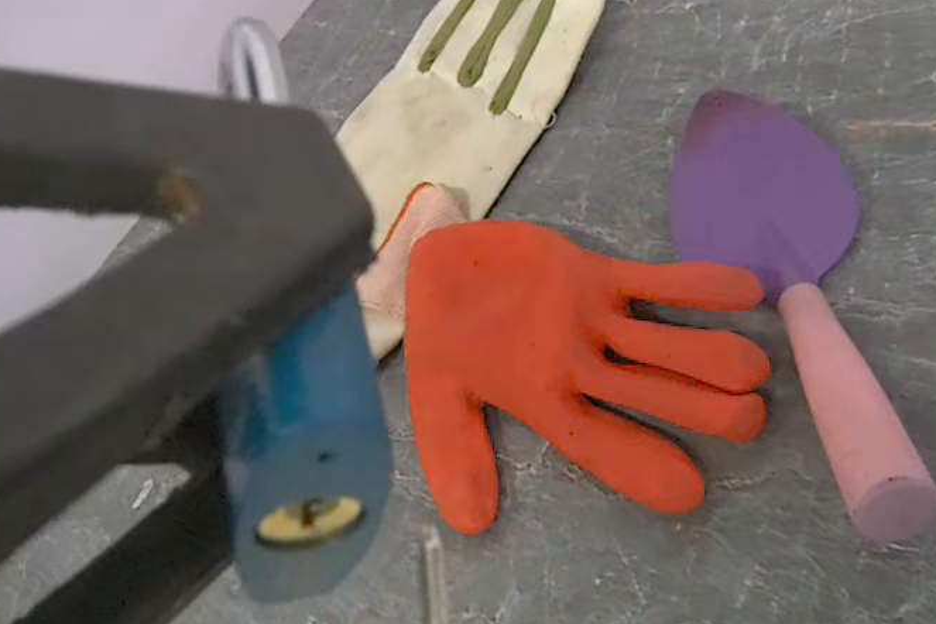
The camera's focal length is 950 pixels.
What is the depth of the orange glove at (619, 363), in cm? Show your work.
True size ≈ 14.6 cm
Edge pixels: (409, 384), (762, 349)
Size in the image = √((762 − 409)² + (384 − 349)²) = 355 px
Distance = focal length × true size ÷ size in the image = 950 × 14.6 ÷ 355 = 39.1 cm
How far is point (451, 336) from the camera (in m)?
0.413
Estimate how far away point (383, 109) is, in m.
0.541
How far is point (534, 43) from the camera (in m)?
0.511
